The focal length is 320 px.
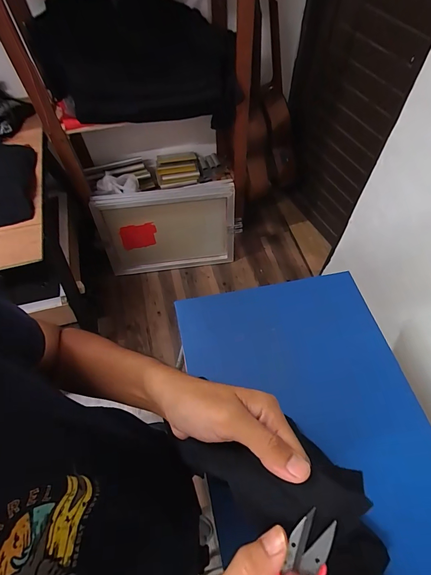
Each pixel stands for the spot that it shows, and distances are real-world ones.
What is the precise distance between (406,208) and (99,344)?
108.9 cm

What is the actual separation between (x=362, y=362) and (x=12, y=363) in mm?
760

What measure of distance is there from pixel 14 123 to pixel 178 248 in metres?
0.904

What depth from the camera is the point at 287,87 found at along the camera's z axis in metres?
1.767

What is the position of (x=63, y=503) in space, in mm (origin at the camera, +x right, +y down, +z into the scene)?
(-117, 167, 251)

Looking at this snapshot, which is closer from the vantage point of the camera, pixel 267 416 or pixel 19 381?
pixel 267 416

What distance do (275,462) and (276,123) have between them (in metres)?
1.600

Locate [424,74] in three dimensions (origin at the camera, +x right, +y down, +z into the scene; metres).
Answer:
(0.565, -0.577, 0.878)

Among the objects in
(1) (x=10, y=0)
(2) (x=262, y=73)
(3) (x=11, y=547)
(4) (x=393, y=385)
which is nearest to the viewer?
(3) (x=11, y=547)

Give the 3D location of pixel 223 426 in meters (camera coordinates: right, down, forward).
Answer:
(0.005, 0.094, 0.220)

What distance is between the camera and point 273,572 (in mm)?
187

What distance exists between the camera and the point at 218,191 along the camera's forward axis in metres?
1.523

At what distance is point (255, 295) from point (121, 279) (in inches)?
48.56

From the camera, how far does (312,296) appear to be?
33.04 inches

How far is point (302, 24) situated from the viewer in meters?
1.547

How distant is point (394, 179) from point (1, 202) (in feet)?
4.327

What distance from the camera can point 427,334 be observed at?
42.35 inches

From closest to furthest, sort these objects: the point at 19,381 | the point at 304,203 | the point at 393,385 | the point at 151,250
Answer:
the point at 19,381 < the point at 393,385 < the point at 151,250 < the point at 304,203

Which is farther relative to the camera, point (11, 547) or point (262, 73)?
point (262, 73)

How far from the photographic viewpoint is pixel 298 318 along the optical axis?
83.9 centimetres

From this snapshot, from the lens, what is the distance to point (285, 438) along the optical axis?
22.6 cm

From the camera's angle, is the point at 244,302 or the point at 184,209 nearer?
the point at 244,302

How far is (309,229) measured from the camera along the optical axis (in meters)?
2.112
